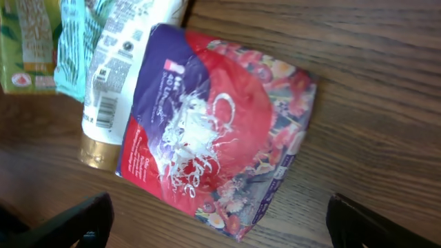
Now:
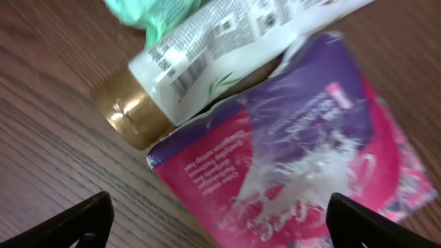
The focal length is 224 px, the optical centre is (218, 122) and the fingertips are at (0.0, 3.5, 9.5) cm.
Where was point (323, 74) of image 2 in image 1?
[158, 59]
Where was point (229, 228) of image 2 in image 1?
[169, 196]
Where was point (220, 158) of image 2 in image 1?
[136, 153]
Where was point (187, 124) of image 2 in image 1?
[123, 141]
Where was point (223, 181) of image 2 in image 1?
[145, 167]
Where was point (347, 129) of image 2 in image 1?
[188, 87]
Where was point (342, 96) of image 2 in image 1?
[176, 65]
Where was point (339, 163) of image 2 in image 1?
[198, 116]
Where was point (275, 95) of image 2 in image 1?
[142, 95]
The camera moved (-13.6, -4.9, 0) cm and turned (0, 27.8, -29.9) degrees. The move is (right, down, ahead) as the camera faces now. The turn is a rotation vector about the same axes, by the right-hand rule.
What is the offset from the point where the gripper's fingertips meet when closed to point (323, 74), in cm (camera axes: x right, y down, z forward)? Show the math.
Match in image 1: (158, 59)
Lens distortion: small
Without the rotation = (158, 59) rotated by (0, -27.8, 29.9) degrees = (75, -16)
Parallax in x = 75 - 323 = -248 px
Pixels from centre = 75 - 218 = -143 px
Depth = (focal length * move right - pixels from centre * move ahead) / parallax = (224 * (-13.6) - (-143) * 0) / (-248) = (-3046.4 - 0) / (-248) = -3046.4 / (-248) = 12.3 cm
Right of the camera = (x - centre x) * depth / focal length = (323 - 218) * 12.3 / 224 = 5.8 cm
Down from the camera = (y - centre y) * depth / focal length = (74 - 122) * 12.3 / 224 = -2.6 cm
From the fingertips = (right, down, depth) - fingertips = (5.8, -2.6, 12.3) - (0.0, 3.5, 9.5) = (5.8, -6.1, 2.8) cm
Would closing now pinch that exact spot? no
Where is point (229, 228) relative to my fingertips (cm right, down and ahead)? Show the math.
Match in image 1: (169, 196)
Lens distortion: small
Without the rotation = (169, 196) rotated by (0, -27.8, 29.9) degrees = (-12, 140)
Parallax in x = -12 - 229 = -241 px
Pixels from centre = -12 - 218 = -230 px
Depth = (focal length * move right - pixels from centre * move ahead) / parallax = (224 * (-13.6) - (-230) * 0) / (-241) = (-3046.4 - 0) / (-241) = -3046.4 / (-241) = 12.6 cm
Right of the camera = (x - centre x) * depth / focal length = (229 - 218) * 12.6 / 224 = 0.6 cm
Down from the camera = (y - centre y) * depth / focal length = (228 - 122) * 12.6 / 224 = 6.0 cm
From the fingertips = (right, down, depth) - fingertips = (0.6, 6.0, 12.6) - (0.0, 3.5, 9.5) = (0.6, 2.5, 3.1) cm
Would closing now pinch that exact spot? no
